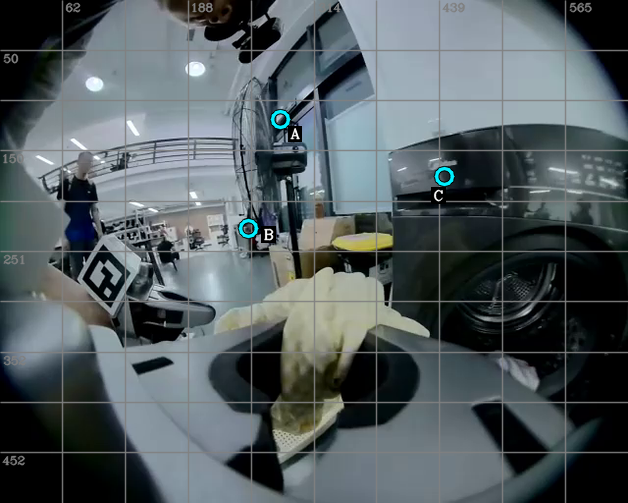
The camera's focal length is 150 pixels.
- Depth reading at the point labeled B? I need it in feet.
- About 10.9 feet
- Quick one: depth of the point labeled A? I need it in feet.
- About 7.4 feet
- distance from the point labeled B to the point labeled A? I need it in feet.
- About 8.0 feet
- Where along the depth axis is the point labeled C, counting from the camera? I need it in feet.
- About 0.6 feet
